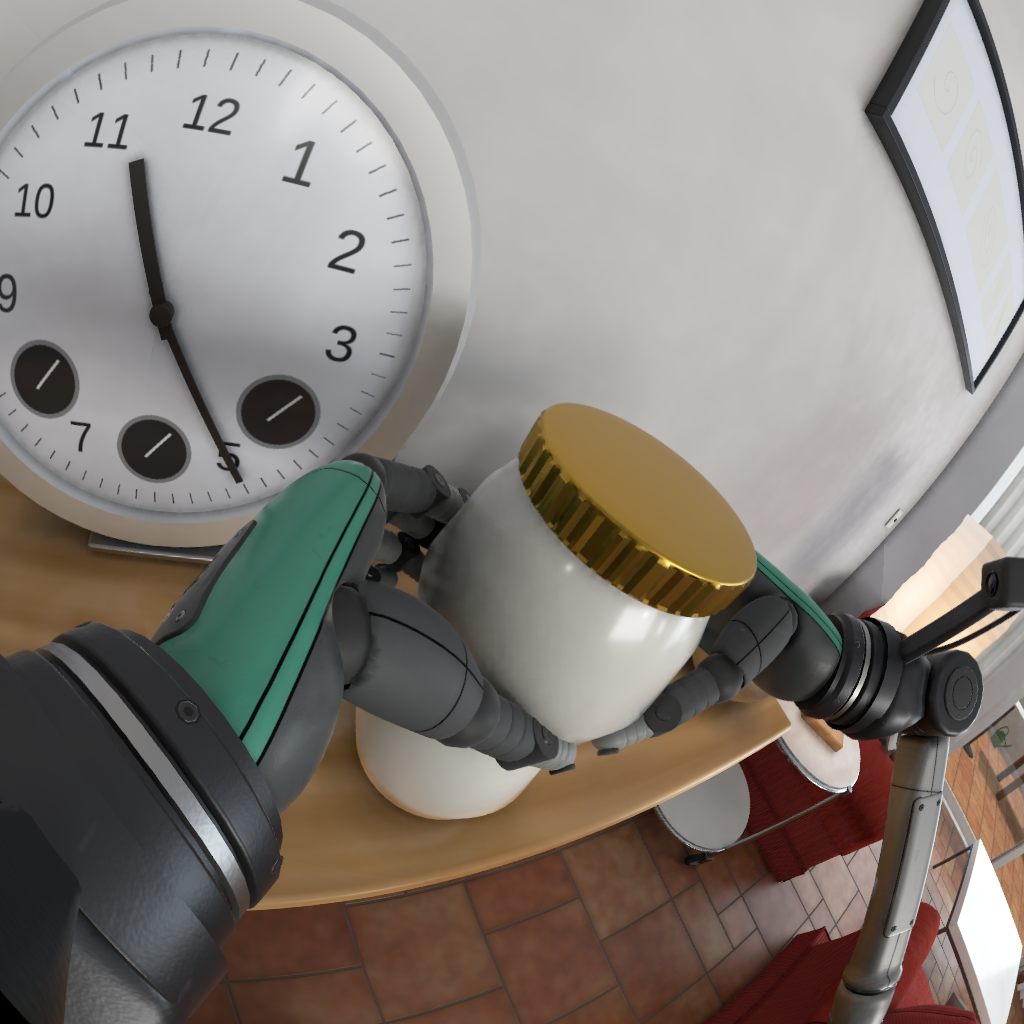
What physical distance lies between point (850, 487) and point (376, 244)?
1.133 meters

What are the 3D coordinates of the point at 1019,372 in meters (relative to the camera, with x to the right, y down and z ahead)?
(1.816, -0.499, 0.939)

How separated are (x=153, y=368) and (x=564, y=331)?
34.1cm

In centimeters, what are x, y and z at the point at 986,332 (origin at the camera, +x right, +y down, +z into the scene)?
(117.3, -44.4, 68.9)

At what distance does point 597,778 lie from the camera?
32.0 cm

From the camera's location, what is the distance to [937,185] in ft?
1.208

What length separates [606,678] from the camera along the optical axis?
0.134 metres

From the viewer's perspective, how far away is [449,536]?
0.164 m

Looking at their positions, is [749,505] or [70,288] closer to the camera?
[70,288]

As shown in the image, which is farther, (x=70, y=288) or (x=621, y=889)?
(x=621, y=889)

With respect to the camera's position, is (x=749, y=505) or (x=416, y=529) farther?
(x=749, y=505)

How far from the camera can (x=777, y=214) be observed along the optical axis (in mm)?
381

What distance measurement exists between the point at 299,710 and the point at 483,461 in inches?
17.29

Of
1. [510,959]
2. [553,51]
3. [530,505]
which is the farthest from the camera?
[510,959]

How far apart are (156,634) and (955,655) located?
330 mm

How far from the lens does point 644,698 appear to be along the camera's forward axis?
0.148m

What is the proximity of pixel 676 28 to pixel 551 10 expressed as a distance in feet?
0.366

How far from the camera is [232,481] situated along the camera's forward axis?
0.921ft

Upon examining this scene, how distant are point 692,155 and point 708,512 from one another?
0.368 meters

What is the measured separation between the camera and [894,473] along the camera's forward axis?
3.302 feet

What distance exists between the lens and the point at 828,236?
41.6 centimetres

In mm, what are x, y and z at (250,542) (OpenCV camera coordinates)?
(-57, 7, 93)

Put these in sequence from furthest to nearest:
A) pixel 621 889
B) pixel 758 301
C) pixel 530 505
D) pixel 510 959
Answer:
pixel 621 889 > pixel 510 959 > pixel 758 301 > pixel 530 505
